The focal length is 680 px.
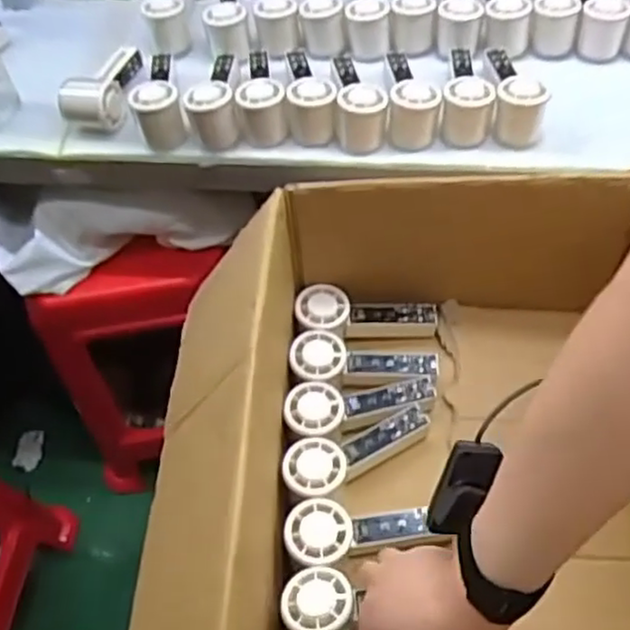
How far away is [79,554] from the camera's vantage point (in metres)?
1.371

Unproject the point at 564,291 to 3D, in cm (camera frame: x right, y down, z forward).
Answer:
(27.7, -2.5, 74.3)

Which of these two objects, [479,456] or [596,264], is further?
[596,264]

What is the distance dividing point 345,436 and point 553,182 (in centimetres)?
31.5

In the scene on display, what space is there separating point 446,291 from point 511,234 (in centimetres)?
10.8

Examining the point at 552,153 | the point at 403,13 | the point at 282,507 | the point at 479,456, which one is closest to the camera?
the point at 479,456

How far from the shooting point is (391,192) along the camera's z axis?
0.632 m

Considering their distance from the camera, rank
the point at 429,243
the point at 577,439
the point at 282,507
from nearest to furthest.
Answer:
the point at 577,439 → the point at 282,507 → the point at 429,243

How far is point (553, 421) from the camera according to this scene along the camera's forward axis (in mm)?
335

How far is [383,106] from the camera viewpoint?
0.748 meters

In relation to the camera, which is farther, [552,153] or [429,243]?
[552,153]

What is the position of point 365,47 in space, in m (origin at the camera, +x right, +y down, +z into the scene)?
(0.067, -0.357, 0.905)

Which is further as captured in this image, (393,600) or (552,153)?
(552,153)

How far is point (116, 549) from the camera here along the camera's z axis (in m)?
1.419

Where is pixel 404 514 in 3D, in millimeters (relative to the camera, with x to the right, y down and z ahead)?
(80, 177, 597)

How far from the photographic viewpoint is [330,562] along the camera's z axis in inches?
22.02

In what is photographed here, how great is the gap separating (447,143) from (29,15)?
0.698 metres

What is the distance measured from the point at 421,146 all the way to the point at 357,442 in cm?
35.9

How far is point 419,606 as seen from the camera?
43.8 cm

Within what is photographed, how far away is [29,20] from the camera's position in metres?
1.044

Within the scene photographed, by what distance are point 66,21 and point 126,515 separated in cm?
98.3

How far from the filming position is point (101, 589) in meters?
1.355

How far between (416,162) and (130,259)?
45.5 cm
